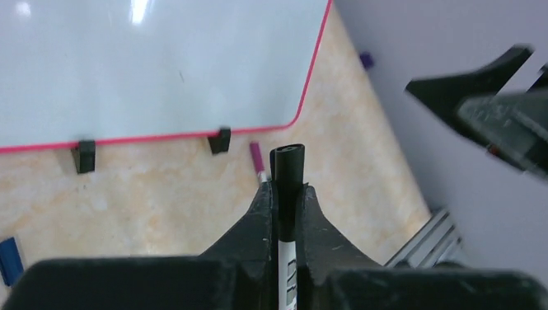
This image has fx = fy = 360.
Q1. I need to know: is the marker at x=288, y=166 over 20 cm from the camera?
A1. No

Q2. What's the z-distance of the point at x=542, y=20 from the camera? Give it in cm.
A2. 55.3 cm

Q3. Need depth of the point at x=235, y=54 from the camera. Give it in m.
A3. 0.388 m

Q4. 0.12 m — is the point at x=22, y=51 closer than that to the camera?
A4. No

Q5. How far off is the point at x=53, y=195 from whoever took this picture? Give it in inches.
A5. 12.9 in

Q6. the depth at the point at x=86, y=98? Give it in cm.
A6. 31.5 cm

